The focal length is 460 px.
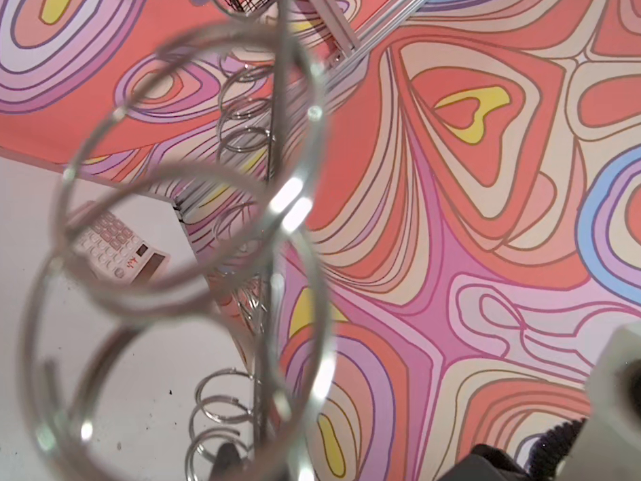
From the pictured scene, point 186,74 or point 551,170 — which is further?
point 551,170

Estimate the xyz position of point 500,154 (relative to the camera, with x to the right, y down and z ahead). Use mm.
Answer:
(265, -126, 750)

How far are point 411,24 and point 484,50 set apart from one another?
0.134m

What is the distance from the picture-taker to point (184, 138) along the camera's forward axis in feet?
2.593

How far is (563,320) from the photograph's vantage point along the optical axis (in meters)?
0.701

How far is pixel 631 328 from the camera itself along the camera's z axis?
0.155 meters

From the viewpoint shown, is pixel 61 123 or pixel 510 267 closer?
pixel 61 123

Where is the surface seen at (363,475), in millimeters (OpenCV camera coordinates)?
(60, 353, 779)

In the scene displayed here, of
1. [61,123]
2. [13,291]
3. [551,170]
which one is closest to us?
[13,291]

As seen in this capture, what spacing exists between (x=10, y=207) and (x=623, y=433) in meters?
0.608

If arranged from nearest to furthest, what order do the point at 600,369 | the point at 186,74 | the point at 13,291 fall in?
the point at 600,369 < the point at 13,291 < the point at 186,74

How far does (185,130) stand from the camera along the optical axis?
2.537 ft

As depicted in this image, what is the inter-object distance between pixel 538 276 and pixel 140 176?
66.3 cm

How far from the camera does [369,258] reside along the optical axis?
806 millimetres

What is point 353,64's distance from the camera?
2.791 feet

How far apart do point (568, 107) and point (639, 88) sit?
0.271ft

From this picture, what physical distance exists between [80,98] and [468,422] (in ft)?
2.365

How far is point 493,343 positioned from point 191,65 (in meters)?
0.596

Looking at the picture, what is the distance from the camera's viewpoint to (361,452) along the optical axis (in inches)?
30.85

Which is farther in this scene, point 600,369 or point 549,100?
point 549,100

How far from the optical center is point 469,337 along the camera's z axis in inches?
29.12

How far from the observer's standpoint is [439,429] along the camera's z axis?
745 mm

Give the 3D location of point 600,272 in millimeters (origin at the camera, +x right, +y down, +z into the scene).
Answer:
(366, 37, 691)
